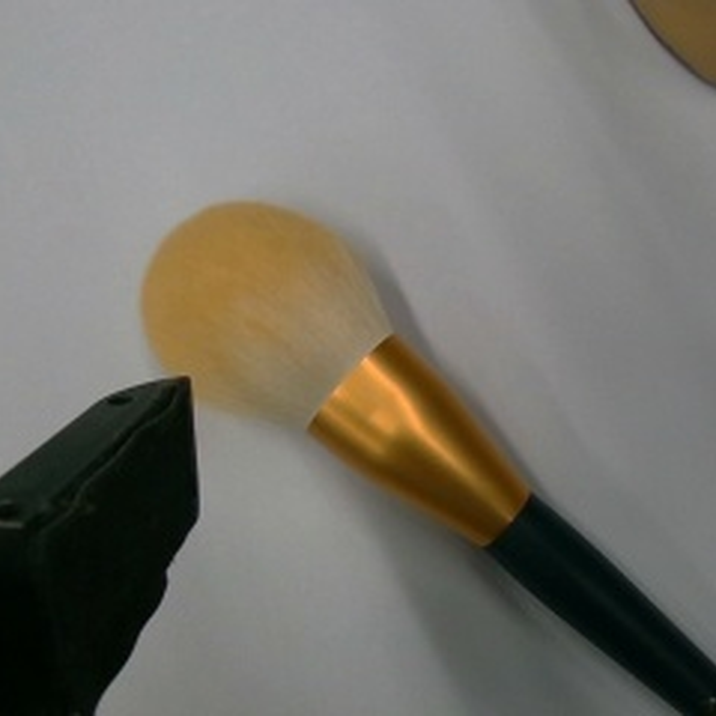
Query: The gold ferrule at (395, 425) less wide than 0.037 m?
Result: yes
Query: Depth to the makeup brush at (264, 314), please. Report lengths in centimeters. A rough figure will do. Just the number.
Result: 13
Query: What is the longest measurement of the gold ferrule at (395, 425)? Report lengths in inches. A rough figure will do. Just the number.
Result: 2
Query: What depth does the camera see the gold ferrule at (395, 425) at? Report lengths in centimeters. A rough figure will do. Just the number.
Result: 14
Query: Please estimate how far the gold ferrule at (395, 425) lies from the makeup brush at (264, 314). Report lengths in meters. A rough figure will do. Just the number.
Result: 0.04
